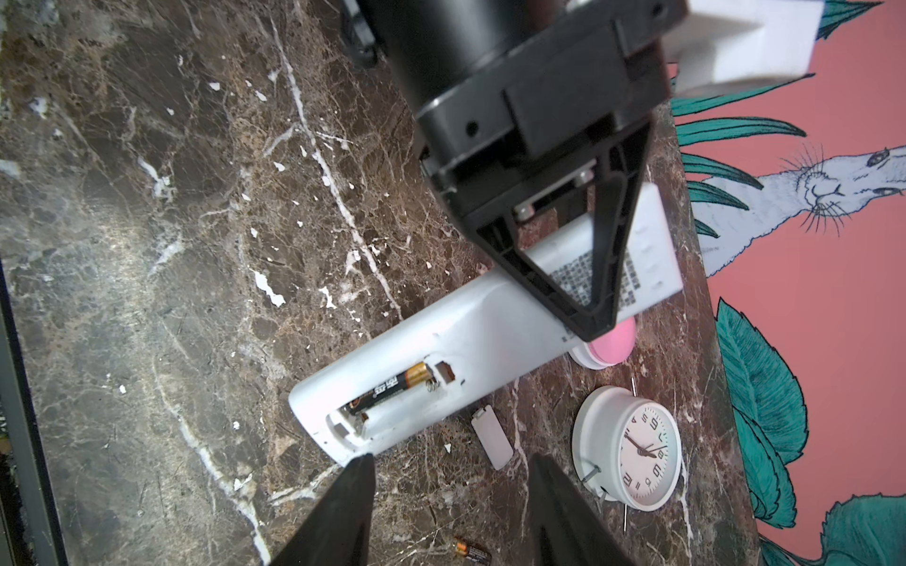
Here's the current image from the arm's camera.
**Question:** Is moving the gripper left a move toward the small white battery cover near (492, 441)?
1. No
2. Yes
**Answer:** 1.

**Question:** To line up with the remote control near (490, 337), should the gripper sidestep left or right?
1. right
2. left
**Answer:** 1.

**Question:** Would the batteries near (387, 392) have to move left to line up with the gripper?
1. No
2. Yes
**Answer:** 1.

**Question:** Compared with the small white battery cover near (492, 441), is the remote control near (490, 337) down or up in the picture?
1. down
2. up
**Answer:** 2.

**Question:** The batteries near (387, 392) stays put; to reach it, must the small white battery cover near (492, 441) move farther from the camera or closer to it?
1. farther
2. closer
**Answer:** 2.

